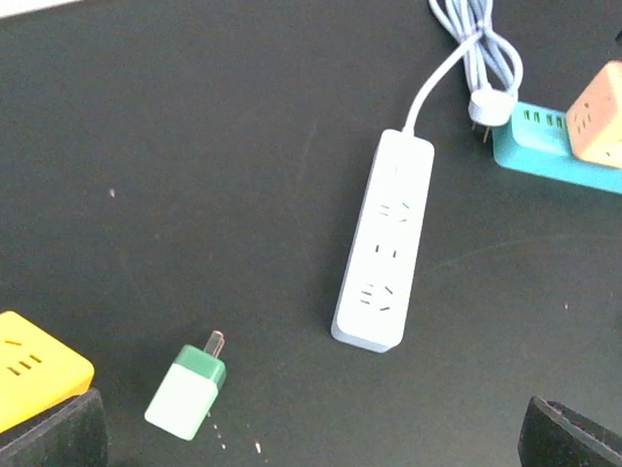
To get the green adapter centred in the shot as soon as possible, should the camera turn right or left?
Left
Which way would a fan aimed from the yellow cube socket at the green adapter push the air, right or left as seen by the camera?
Right
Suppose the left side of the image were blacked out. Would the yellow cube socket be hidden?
Yes
